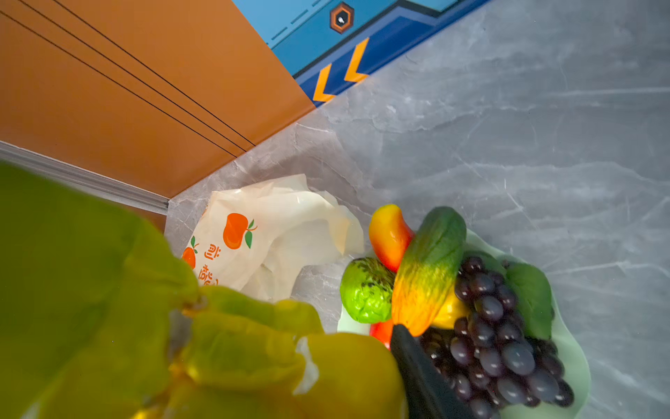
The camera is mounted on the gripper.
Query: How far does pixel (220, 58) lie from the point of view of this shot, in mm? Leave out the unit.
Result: 441
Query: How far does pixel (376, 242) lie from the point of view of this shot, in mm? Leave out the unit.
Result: 274
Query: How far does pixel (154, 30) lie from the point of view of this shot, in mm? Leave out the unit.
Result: 388
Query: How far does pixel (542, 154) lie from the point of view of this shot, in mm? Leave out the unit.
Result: 300
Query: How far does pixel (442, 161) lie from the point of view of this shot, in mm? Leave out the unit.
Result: 360
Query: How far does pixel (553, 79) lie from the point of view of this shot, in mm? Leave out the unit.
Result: 318
